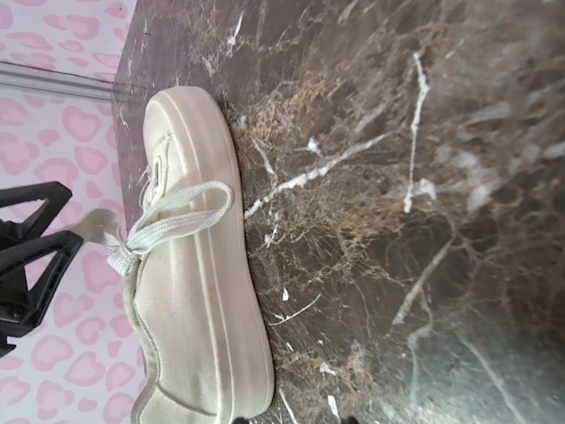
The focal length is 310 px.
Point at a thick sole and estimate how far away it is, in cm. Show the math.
Pixel: (191, 109)
Endpoints: (184, 87), (249, 417)
Apparent size = √((249 - 184)² + (417 - 87)²) = 336 px
True size ≈ 23.7 cm
Distance from the camera = focal length · true size / apparent size = 310 · 23.7 / 336 = 21.9 cm
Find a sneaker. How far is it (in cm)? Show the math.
Pixel: (182, 263)
Endpoints: (117, 270), (245, 252)
Apparent size = √((245 - 117)² + (270 - 252)²) = 129 px
True size ≈ 9.3 cm
Distance from the camera = focal length · true size / apparent size = 310 · 9.3 / 129 = 22.3 cm
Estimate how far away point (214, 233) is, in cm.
22.2
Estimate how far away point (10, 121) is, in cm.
62.7
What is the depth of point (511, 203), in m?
0.098
